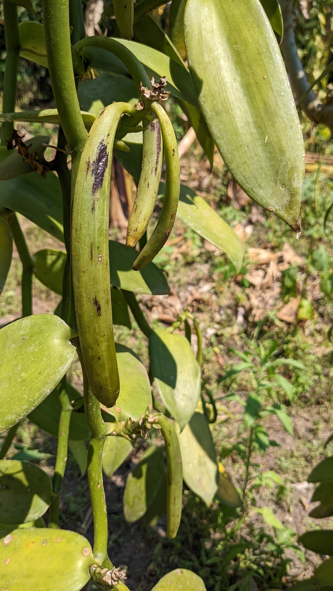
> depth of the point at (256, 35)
312 mm
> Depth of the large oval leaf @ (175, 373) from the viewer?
491 mm
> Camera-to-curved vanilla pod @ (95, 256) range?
255 mm
